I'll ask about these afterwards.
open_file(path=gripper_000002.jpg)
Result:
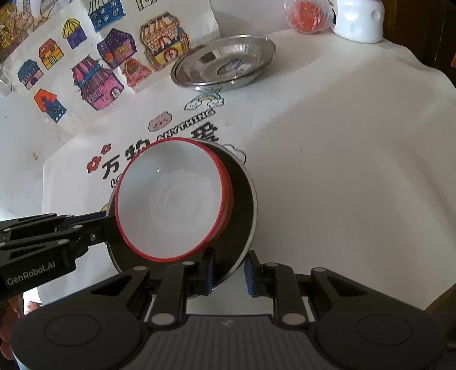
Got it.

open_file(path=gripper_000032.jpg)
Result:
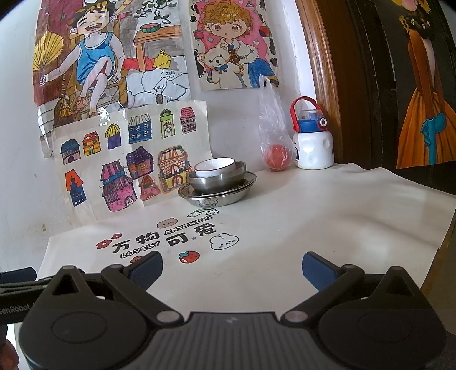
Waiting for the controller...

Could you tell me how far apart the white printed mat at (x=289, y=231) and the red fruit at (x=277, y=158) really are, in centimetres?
29.2

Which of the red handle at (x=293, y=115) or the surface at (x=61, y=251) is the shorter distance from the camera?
surface at (x=61, y=251)

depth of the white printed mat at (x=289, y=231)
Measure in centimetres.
29.5

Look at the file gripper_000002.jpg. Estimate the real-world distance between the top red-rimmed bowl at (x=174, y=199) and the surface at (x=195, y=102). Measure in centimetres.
20.7

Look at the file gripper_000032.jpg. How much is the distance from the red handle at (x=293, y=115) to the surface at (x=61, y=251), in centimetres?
62.4

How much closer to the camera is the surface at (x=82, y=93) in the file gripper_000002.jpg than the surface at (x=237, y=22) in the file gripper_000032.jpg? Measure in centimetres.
17.7

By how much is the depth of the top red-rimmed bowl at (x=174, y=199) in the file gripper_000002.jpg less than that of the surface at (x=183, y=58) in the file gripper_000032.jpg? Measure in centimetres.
31.2

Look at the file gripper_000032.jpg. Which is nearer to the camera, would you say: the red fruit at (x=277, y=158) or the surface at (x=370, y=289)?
surface at (x=370, y=289)

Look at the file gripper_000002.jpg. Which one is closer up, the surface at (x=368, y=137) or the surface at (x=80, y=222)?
surface at (x=80, y=222)

